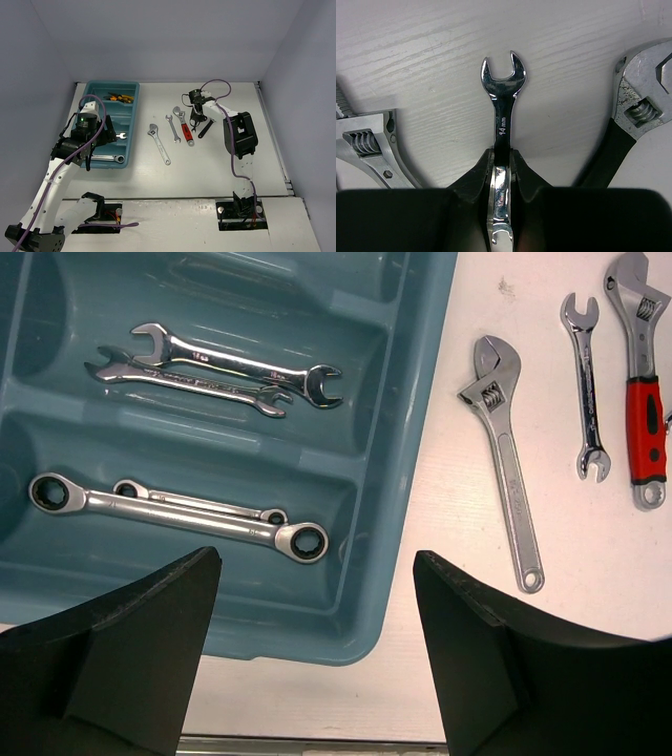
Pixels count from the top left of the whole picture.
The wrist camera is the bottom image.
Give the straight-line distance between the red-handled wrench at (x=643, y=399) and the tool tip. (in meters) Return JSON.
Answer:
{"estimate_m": 0.417}
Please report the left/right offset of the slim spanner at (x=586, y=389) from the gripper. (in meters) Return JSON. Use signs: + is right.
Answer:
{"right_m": 0.254}
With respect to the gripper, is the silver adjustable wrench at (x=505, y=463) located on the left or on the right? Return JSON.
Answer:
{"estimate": "right"}
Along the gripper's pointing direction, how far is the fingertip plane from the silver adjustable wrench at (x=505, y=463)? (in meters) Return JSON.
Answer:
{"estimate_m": 0.195}
